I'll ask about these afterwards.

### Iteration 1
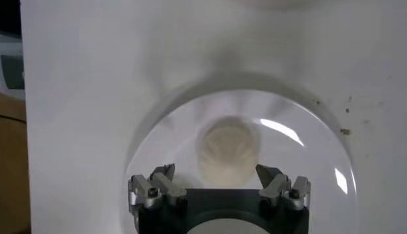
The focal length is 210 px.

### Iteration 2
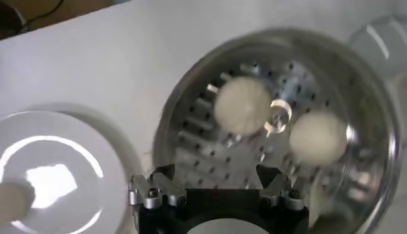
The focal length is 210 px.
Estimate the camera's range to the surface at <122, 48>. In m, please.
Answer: 0.426m.
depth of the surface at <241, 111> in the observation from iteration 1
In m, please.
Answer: 0.282m.
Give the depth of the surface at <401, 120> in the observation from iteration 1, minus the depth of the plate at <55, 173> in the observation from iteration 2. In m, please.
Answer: -0.136m.
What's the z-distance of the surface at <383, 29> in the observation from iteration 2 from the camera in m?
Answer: 0.470m.
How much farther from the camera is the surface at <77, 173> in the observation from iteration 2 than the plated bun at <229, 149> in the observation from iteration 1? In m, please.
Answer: 0.143m.
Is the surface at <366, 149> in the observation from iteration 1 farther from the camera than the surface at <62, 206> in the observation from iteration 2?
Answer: No.
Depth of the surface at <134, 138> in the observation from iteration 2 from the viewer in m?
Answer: 0.443m.
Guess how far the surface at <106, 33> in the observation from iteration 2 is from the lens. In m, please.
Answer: 0.421m.
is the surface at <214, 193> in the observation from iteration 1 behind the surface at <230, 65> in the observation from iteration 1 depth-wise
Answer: No.
